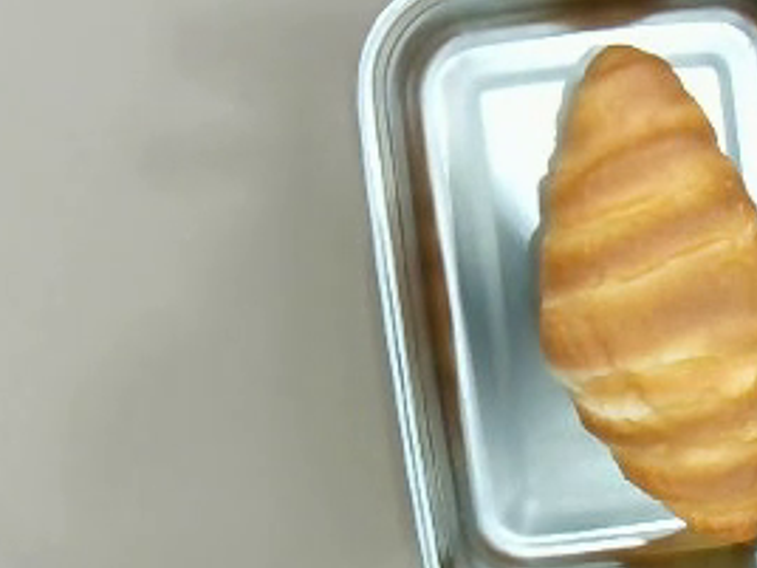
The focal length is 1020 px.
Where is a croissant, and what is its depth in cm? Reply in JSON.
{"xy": [668, 312], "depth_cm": 25.8}
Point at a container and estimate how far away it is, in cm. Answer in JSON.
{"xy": [555, 563], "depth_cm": 32.5}
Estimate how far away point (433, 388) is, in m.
0.292
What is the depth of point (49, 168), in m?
0.295
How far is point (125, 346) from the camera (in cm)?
30.9
